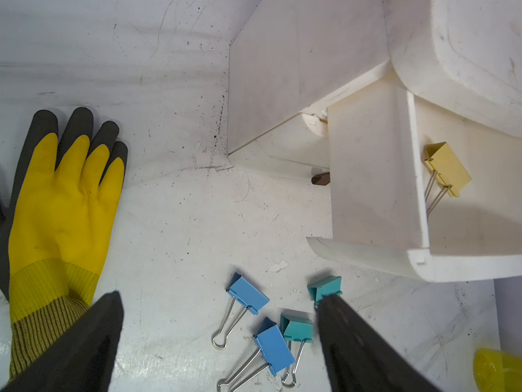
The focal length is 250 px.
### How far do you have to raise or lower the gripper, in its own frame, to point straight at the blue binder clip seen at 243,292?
18.5cm down.

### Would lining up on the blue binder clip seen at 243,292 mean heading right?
Yes.

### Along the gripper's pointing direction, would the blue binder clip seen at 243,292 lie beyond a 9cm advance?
Yes.

